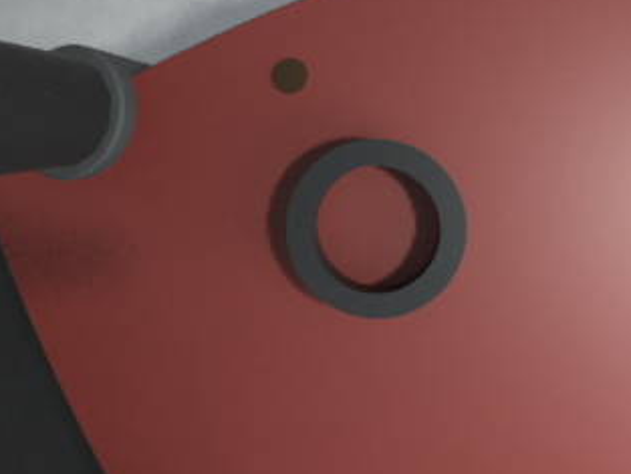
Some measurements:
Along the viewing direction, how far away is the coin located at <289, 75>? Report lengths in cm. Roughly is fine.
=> I'd say 39 cm.
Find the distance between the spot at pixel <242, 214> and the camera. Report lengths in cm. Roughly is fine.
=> Looks like 41 cm.
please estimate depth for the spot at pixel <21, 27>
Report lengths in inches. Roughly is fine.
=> About 49 in.
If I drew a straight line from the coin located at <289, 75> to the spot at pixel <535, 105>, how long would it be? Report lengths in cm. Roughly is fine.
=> Around 15 cm, point to point.
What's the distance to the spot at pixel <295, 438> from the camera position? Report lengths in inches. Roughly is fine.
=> The camera is 17 in from the spot at pixel <295, 438>.
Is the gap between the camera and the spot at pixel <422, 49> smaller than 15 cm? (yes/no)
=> No
